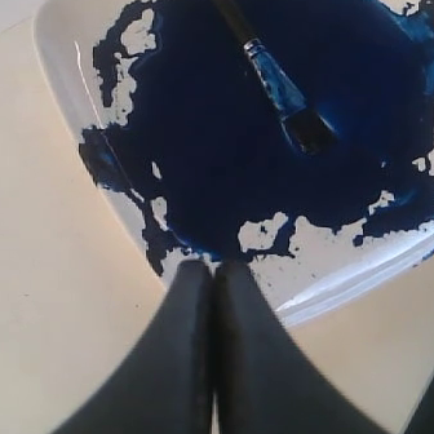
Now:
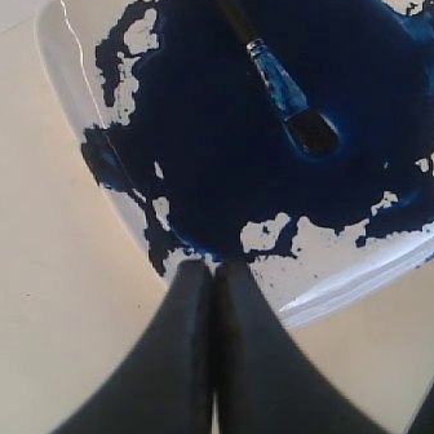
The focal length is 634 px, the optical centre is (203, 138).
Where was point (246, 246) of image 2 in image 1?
[243, 245]
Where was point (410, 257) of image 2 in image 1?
[407, 256]
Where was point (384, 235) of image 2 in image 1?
[381, 234]
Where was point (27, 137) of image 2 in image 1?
[25, 138]
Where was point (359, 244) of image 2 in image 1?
[357, 243]
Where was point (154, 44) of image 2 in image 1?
[151, 44]
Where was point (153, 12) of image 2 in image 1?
[150, 12]
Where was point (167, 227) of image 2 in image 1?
[165, 228]
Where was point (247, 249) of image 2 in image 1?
[245, 249]
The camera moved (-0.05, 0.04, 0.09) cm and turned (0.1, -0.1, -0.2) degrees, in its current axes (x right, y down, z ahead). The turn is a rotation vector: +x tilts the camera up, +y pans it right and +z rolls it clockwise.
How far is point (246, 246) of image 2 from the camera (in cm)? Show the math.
Match in image 1: (243, 245)
Lens distortion: small
Corrected for the turn = (243, 245) rotated by (-0.1, 0.1, 0.2) degrees = (244, 246)
Shift in x = 244 − 246 = -2 px, too small to triangulate
Depth by eye ≈ 32.8 cm
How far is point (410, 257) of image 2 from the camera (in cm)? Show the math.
Match in image 1: (407, 256)
Lens distortion: small
Corrected for the turn = (407, 256) rotated by (-0.1, 0.1, 0.2) degrees = (408, 258)
Shift in x = 408 − 410 = -2 px, too small to triangulate
Depth by eye ≈ 32.1 cm
